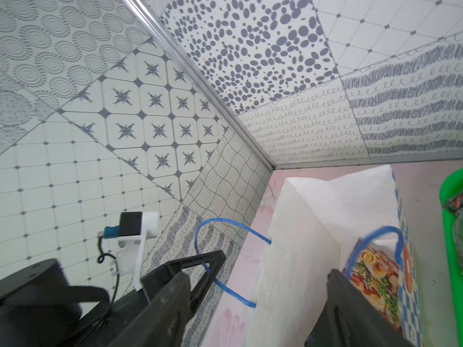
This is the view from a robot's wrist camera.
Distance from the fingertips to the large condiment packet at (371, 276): 29 centimeters.
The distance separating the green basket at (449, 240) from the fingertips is 36 centimeters.
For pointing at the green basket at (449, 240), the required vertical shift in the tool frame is down.
